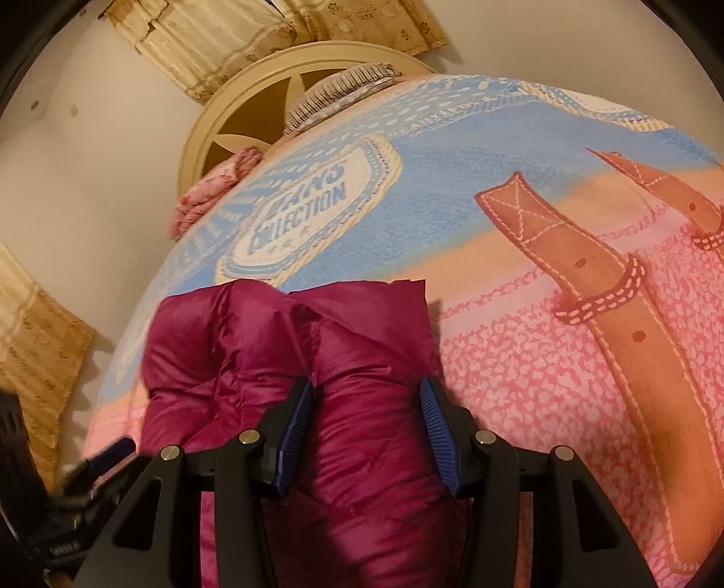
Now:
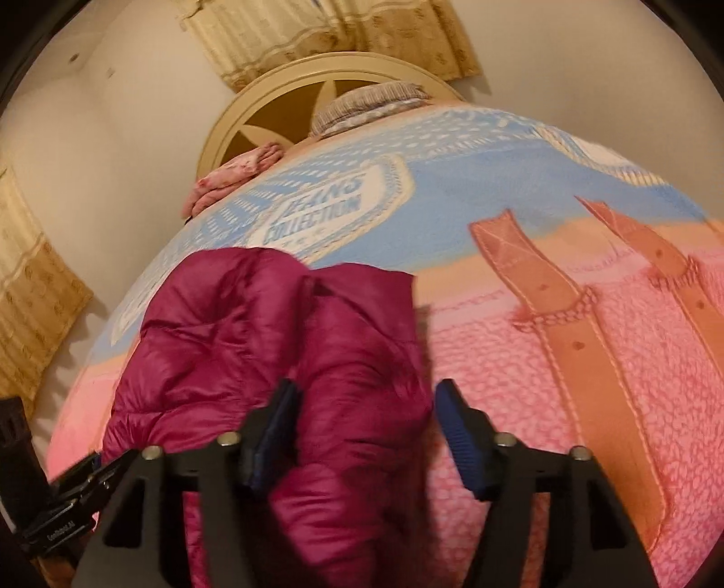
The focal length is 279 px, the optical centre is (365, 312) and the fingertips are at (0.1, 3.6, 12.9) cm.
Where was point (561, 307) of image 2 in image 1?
[609, 286]
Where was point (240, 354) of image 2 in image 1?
[235, 403]
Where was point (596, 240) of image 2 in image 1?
[625, 197]
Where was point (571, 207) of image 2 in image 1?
[586, 161]
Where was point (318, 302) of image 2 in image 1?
[311, 328]
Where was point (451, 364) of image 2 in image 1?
[489, 380]
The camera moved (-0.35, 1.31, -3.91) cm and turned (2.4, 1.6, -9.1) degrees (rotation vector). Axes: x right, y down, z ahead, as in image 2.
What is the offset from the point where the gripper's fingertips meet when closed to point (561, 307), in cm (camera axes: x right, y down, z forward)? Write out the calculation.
Same point in image 1: (609, 286)
Lens distortion: too large to triangulate
Estimated depth ~ 13.8 cm
Right of the camera ~ 11.9 cm
Down from the camera ~ -0.3 cm
From the fingertips = (right, down, depth) - fingertips = (11.9, -0.3, 13.8) - (0.1, 3.6, 12.9) = (11.8, -3.9, 0.9) cm
Between the fingers? no
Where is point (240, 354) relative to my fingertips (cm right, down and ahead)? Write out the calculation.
Same point in image 1: (235, 403)
Lens distortion: too large to triangulate
Estimated depth ~ 14.4 cm
Right of the camera ~ -7.0 cm
Down from the camera ~ 2.4 cm
From the fingertips = (right, down, depth) - fingertips = (-7.0, 2.4, 14.4) - (0.1, 3.6, 12.9) = (-7.1, -1.2, 1.5) cm
Between the fingers? no
